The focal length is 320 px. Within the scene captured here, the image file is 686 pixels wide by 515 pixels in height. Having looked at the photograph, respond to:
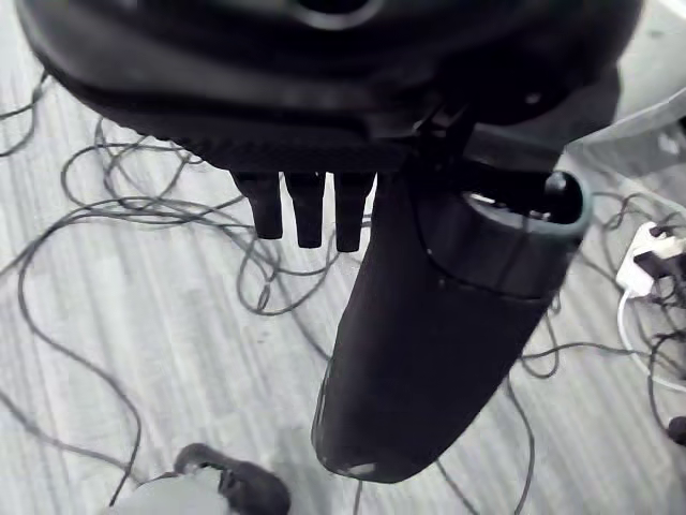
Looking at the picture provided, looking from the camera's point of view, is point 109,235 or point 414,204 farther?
point 109,235

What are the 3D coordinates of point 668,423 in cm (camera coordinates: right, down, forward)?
(73.3, 36.0, 76.3)

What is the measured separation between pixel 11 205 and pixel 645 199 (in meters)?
1.582

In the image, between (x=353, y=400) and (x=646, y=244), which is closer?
(x=353, y=400)

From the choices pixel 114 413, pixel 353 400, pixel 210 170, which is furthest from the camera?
pixel 210 170

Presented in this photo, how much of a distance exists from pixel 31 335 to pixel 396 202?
0.690 m

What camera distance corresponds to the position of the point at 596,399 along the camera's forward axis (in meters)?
0.730

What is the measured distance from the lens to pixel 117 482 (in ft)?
1.540

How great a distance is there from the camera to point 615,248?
2.982ft

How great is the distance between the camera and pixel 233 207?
0.667 m

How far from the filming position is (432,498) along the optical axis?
572mm

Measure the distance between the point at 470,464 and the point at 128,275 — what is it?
0.706 meters

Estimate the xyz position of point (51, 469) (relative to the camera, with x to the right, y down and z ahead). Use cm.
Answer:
(-43.8, 28.2, 45.4)

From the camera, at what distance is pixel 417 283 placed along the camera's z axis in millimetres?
62

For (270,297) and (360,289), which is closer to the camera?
(360,289)

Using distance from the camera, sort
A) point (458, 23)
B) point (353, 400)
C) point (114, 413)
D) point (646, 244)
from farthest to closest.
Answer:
point (646, 244) > point (114, 413) > point (353, 400) > point (458, 23)

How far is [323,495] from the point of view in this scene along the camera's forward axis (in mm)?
532

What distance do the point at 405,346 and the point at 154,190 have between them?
2.347 ft

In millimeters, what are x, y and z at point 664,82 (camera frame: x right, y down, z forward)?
(747, -464, 784)

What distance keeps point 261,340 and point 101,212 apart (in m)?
0.374

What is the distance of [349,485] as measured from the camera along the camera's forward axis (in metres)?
0.545

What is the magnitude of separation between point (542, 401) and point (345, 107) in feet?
2.660

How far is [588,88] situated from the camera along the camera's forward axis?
1.70 inches
